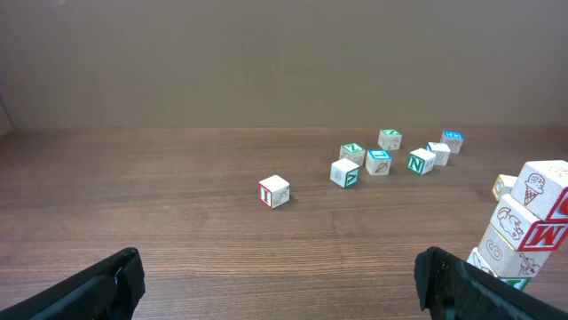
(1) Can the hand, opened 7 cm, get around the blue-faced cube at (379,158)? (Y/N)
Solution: Y.
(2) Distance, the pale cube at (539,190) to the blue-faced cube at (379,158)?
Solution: About 25.6 cm.
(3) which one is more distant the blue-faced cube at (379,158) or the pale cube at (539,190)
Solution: The blue-faced cube.
